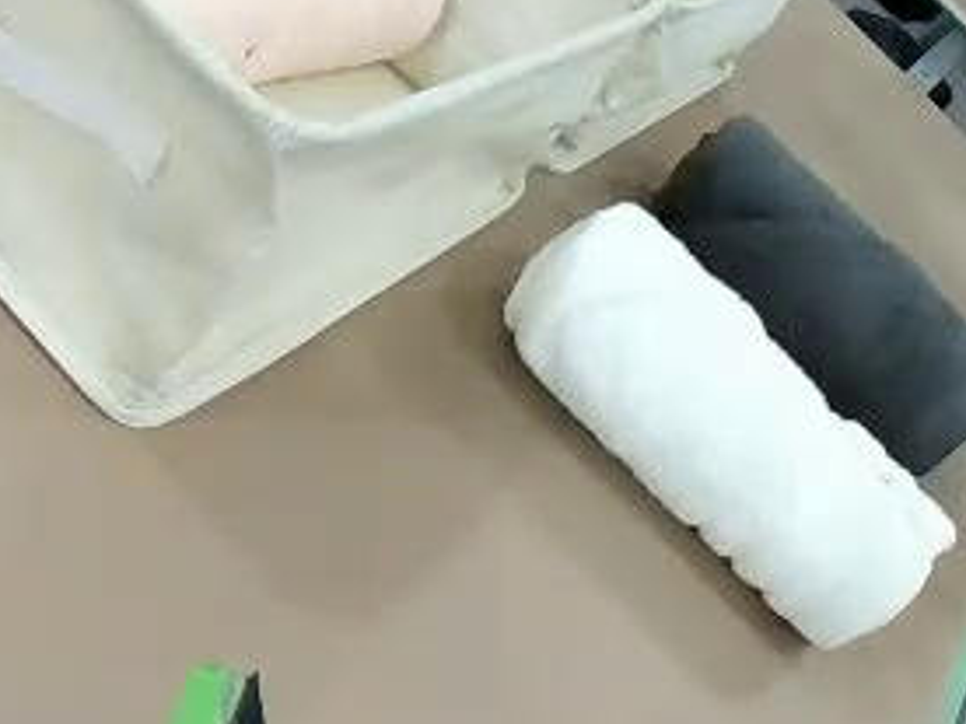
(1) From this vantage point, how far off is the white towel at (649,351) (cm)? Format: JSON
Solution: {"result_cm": 50.5}
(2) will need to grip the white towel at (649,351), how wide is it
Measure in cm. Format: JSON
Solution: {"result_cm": 7.8}
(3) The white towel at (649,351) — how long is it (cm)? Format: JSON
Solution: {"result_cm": 20.6}
